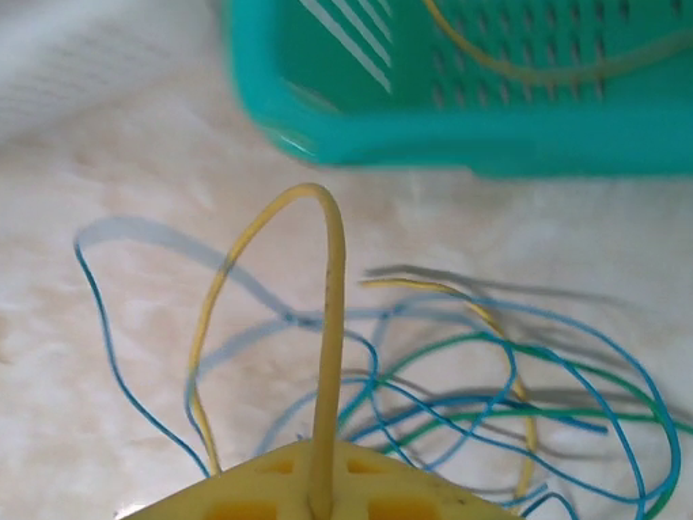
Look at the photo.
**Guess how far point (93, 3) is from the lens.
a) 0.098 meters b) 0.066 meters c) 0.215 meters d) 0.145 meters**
d

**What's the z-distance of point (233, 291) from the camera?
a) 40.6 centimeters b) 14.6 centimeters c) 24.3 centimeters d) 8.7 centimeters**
c

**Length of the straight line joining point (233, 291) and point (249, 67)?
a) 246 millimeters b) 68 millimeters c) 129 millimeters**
c

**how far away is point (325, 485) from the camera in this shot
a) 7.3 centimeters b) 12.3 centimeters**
a

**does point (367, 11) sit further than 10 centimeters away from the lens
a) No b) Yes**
b

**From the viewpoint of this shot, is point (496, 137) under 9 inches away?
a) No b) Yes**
b

